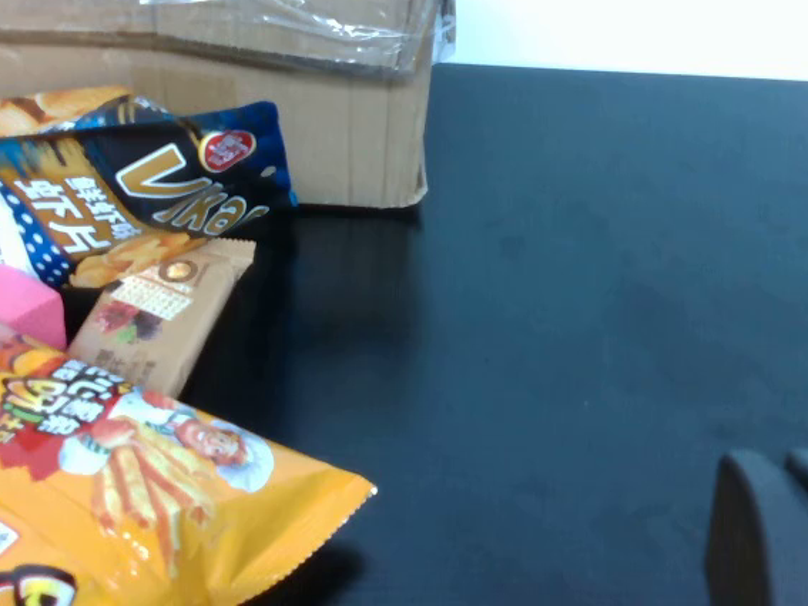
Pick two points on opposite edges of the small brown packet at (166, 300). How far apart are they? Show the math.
Actual span: about 5.0 cm
Endpoints: (123, 277), (213, 326)
Span in the image = sqrt((213 - 123)^2 + (326 - 277)^2) = 102 px
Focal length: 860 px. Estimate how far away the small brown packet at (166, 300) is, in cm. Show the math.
Depth = focal length * actual span / span in the image = 860 * 5.0 / 102 = 42.2 cm
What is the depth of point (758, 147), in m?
0.59
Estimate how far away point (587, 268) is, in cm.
48.2
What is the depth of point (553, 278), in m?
0.47
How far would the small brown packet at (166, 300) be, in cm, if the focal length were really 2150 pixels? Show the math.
Depth = focal length * actual span / span in the image = 2150 * 5.0 / 102 = 105.4 cm
